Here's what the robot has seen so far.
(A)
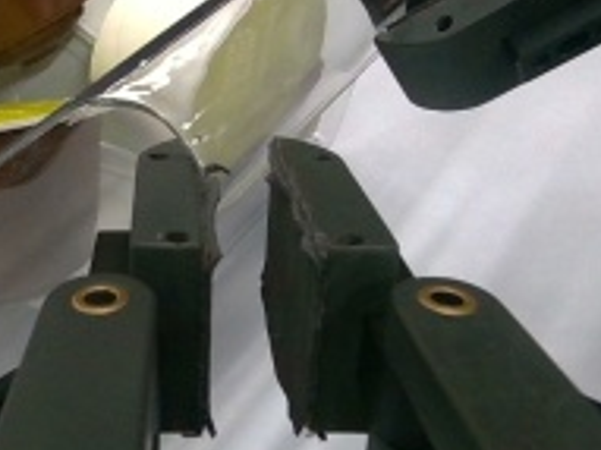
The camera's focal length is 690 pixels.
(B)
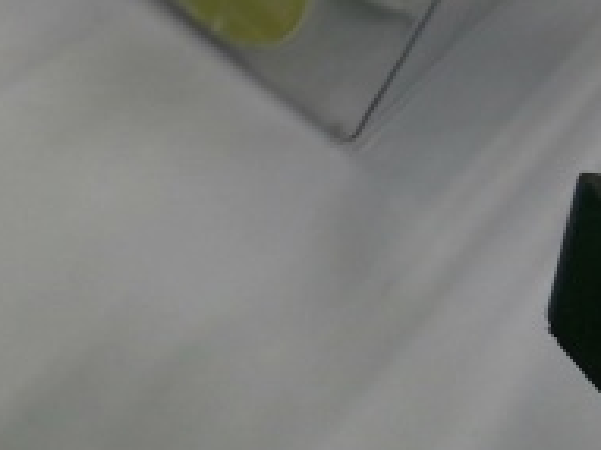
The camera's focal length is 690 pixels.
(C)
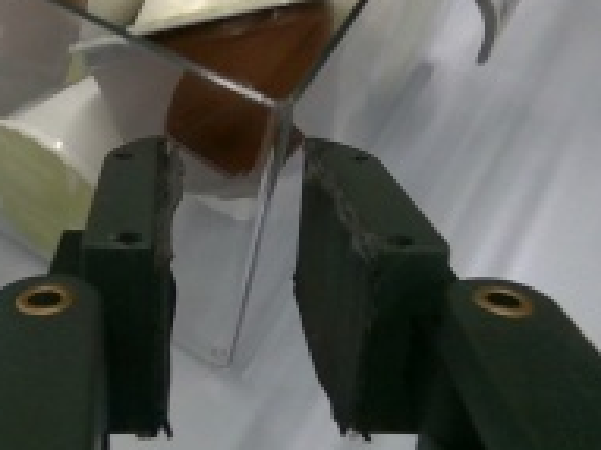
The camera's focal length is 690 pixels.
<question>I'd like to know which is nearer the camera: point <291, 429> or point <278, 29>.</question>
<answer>Point <278, 29> is closest.</answer>
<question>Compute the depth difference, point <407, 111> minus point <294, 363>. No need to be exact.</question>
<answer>Point <407, 111> is 2 inches farther back.</answer>
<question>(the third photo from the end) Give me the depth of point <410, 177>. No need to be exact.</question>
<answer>The depth is 9 inches.</answer>
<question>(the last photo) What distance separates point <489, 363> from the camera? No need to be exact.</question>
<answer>Roughly 3 inches.</answer>
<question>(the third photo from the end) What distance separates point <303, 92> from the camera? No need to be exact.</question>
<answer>Point <303, 92> sits about 5 inches away.</answer>
